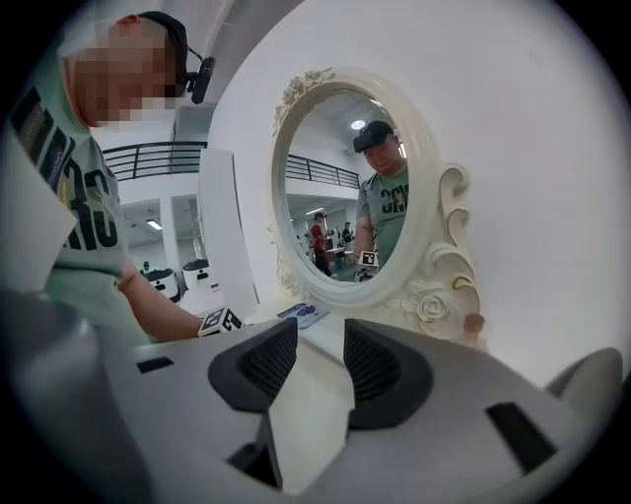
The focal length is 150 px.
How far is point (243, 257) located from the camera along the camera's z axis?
1.05m

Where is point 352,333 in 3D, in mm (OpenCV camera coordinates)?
(24, 59, 94)

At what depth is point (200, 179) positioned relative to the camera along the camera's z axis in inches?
33.76

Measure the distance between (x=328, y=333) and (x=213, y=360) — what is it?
0.37 meters

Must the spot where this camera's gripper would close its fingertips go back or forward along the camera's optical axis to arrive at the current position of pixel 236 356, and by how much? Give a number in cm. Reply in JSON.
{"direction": "back", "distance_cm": 5.3}

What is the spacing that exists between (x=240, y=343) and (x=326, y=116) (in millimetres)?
533

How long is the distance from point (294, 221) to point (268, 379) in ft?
1.69

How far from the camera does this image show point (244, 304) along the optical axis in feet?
3.36

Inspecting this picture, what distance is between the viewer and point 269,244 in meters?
0.74

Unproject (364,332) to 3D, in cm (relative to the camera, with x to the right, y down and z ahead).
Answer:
(2.9, 5.4, 8.5)

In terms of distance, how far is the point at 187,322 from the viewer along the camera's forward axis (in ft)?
0.82

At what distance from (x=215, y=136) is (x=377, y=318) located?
279.0cm

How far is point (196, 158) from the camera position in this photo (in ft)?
8.31

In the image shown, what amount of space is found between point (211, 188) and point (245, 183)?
1.000 feet

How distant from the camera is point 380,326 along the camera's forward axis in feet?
0.30

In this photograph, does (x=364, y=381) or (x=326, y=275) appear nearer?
(x=364, y=381)

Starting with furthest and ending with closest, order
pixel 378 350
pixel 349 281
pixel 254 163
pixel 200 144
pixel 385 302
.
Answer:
pixel 200 144
pixel 254 163
pixel 349 281
pixel 385 302
pixel 378 350

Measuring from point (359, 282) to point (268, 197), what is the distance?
457 millimetres

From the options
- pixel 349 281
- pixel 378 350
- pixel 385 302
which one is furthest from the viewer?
pixel 349 281

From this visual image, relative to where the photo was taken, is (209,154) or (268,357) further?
(209,154)

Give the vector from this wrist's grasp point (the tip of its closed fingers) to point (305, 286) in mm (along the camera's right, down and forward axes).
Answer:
(-37, 79, 389)

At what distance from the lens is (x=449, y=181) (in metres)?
0.17

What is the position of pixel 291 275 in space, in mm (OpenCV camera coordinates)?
(-103, 104, 563)

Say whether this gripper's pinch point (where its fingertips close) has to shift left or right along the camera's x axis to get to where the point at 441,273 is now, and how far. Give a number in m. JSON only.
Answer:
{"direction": "right", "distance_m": 0.218}

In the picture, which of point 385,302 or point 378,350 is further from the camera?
point 385,302

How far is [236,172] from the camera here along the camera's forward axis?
97.9cm

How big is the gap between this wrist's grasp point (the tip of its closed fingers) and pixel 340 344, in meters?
0.28
